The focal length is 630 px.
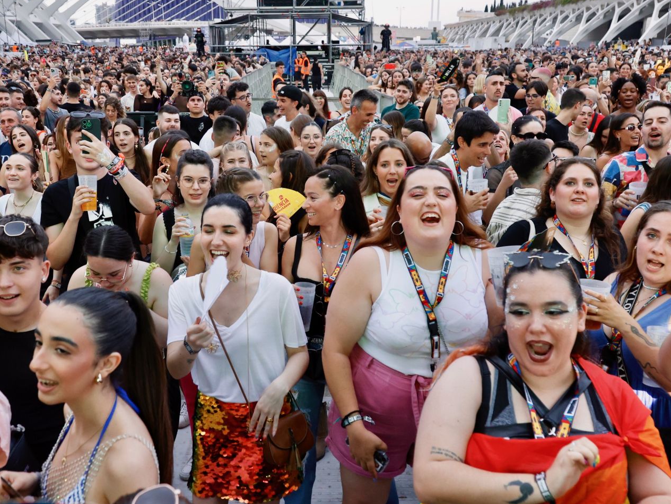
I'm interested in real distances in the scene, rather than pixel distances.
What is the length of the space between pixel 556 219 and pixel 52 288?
285 cm

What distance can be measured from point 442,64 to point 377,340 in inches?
589

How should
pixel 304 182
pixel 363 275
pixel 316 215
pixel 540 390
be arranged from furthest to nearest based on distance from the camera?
pixel 304 182 > pixel 316 215 > pixel 363 275 > pixel 540 390

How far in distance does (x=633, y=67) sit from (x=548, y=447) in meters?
16.4

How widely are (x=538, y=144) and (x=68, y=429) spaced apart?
330 centimetres

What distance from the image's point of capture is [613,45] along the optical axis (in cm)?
4114

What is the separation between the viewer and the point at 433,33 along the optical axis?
67030mm

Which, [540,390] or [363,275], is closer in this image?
[540,390]

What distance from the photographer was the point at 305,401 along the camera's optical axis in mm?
3147

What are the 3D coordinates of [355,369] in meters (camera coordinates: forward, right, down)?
(2.69, 0.08, 0.50)

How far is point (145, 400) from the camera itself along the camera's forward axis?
206 centimetres

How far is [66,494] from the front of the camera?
5.90ft

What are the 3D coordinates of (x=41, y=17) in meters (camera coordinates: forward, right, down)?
(73.10, -34.59, -27.60)

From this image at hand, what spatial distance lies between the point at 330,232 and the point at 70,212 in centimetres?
168

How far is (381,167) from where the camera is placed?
14.0 feet

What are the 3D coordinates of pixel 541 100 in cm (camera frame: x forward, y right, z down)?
(809, 255, -188)

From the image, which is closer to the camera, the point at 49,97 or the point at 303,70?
the point at 49,97

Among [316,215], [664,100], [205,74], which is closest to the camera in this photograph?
[316,215]

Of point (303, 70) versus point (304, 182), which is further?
point (303, 70)

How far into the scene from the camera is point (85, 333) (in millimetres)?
1861

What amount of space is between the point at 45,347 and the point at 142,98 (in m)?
8.94

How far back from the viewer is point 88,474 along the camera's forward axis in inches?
69.3

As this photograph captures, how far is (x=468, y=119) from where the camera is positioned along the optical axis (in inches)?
185
